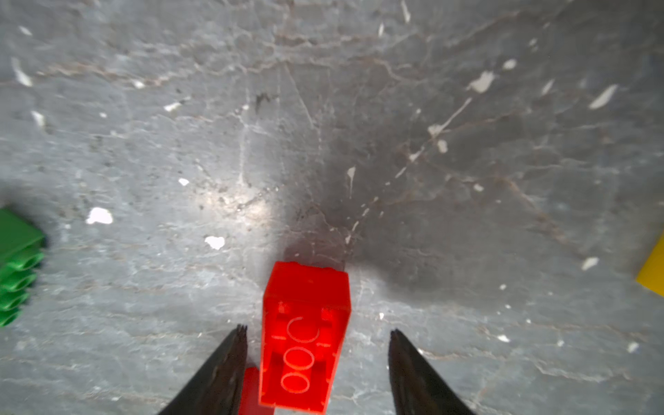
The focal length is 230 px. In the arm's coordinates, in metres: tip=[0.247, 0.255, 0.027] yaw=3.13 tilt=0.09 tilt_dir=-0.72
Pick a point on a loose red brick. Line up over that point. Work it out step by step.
Loose red brick: at (305, 342)
Where the gripper would land: (321, 341)
Offset right in the picture ≈ -0.006 m
Offset up in the picture ≈ 0.005 m
Picture right, in the arm's axes = (cos(yaw), sin(yaw)) = (cos(3.13), sin(3.13)) = (-1.000, 0.012)
Picture up, in the arm's axes = (-sin(yaw), cos(yaw)) = (-0.012, -1.000)
Move = offset right × picture right + offset up × picture up = -0.006 × (-1.000, 0.012) + 0.005 × (-0.012, -1.000) = (0.006, -0.005) m
Goal = tip + move = (0.247, 0.255) + (0.006, -0.005) = (0.253, 0.250) m
Distance to move = √(0.006² + (-0.005)²) = 0.008 m
Lined up before the move (within 0.02 m)? 0.008 < 0.02, so yes
